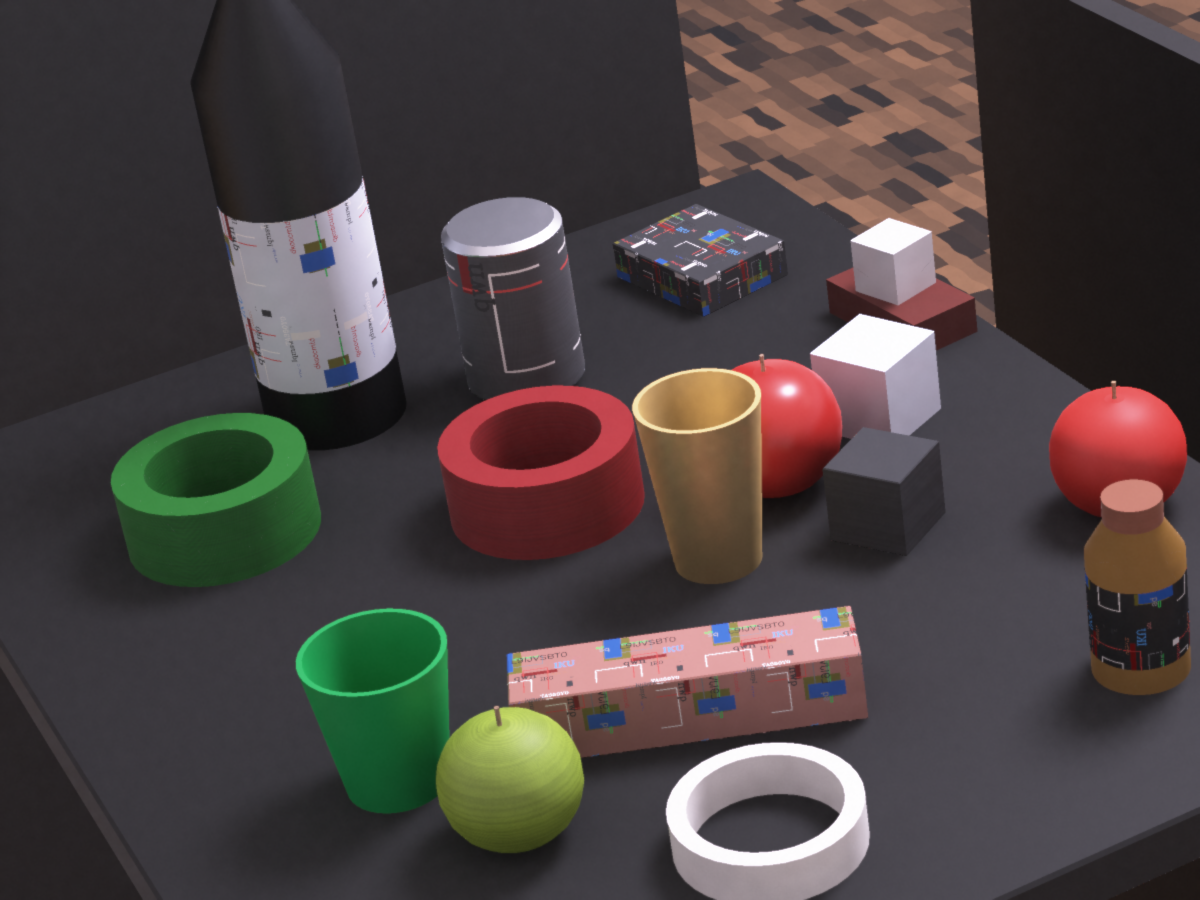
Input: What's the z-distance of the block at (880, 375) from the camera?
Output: 5.6ft
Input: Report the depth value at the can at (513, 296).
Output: 5.9ft
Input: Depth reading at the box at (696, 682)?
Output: 4.9ft
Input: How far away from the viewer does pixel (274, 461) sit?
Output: 5.6ft
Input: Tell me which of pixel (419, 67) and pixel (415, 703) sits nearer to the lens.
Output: pixel (415, 703)
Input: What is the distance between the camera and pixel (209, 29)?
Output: 5.6ft
